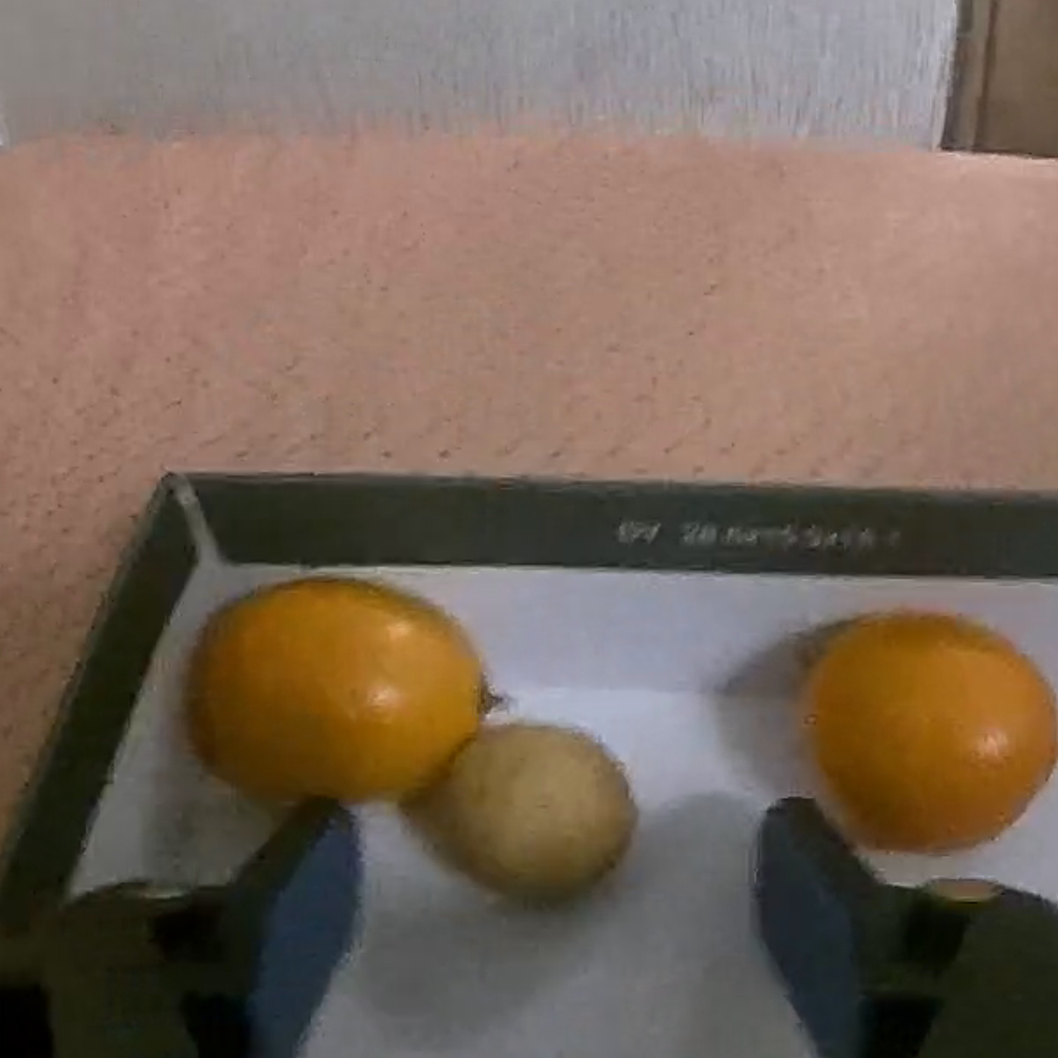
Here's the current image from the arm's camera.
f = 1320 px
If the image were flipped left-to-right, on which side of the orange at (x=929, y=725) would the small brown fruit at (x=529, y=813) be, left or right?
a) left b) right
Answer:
b
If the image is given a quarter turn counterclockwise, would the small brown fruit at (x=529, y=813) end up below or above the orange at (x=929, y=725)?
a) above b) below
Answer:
b
